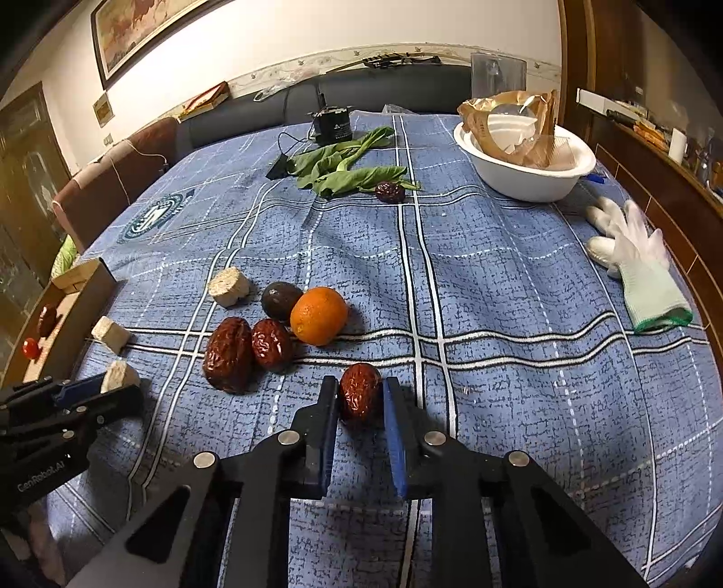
Can you see whether pixel (514, 200) or pixel (467, 306) is farther from the camera? Reply in plain English.
=> Looks like pixel (514, 200).
Quick check: how far is pixel (496, 179) from pixel (436, 415) in centimeters? Reply in plain English.
=> About 21.1 centimetres apart.
Pixel (399, 362) and pixel (496, 179): which one is nearer to the camera? Reply in plain English.
=> Pixel (399, 362) is closer.
quick check: pixel (436, 415) or pixel (434, 171) closer to cam? Reply in plain English.
=> That would be pixel (436, 415).
If I'm looking through this camera, how far away is pixel (545, 130) in centimeters? Reply in plain English.
=> 16.4 centimetres, roughly.
